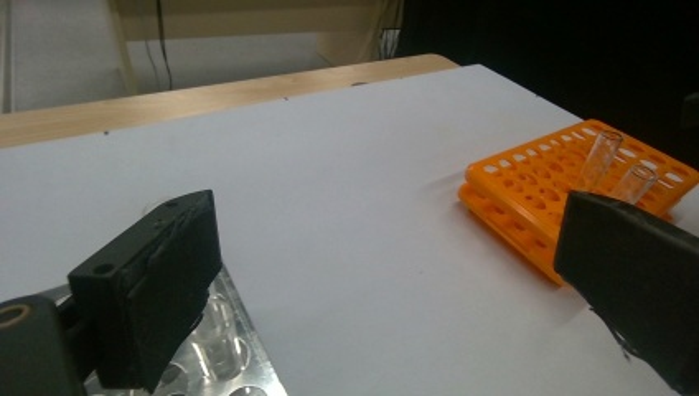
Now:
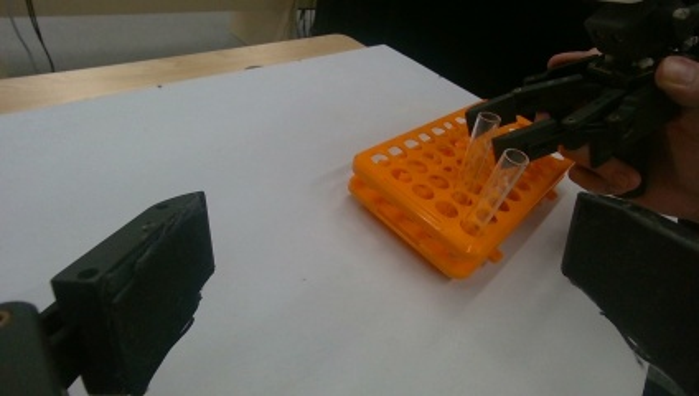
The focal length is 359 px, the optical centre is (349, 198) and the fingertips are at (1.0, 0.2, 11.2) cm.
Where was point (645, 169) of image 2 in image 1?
out of view
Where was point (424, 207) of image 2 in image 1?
[537, 215]
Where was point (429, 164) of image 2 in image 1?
[539, 177]
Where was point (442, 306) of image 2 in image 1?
[549, 311]
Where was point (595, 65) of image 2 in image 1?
out of view
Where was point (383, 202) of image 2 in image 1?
[492, 210]
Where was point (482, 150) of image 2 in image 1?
[601, 166]
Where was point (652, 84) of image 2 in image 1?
out of view
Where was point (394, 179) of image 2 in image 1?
[506, 188]
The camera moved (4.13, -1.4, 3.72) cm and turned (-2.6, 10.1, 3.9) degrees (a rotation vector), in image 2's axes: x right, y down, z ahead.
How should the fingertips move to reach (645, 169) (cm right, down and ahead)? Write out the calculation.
In image 1: out of view, so can't triangulate
Estimated depth ≈ 26.6 cm
Right of the camera ≈ 22.2 cm
Down from the camera ≈ -2.2 cm
Offset = (right, down, depth) − fingertips = (22.2, -2.2, 26.6) − (1.0, 0.2, 11.2) = (21.2, -2.4, 15.4) cm
Would closing now pinch that exact spot? no
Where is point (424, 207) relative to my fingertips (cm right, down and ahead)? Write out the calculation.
In image 1: (537, 215)
Lens distortion: small
Corrected for the turn = (537, 215) rotated by (2.6, -10.1, -3.9) degrees = (463, 188)
Disparity in x = 463 − 424 = 39 px
Pixels from centre = 463 − 349 = 114 px
Depth = (focal length × move right − pixels from centre × move ahead) / disparity = (359 × 4.13 − 114 × 3.72) / 39 = (1482.67 − 424.08) / 39 = 1058.59 / 39 = 27.1 cm
Right of the camera = (x − centre x) × depth / focal length = (424 − 349) × 27.1 / 359 = 5.7 cm
Down from the camera = (y − centre y) × depth / focal length = (207 − 198) × 27.1 / 359 = 0.7 cm
Offset = (right, down, depth) − fingertips = (5.7, 0.7, 27.1) − (1.0, 0.2, 11.2) = (4.7, 0.5, 15.9) cm
Would closing now pinch that exact spot? no
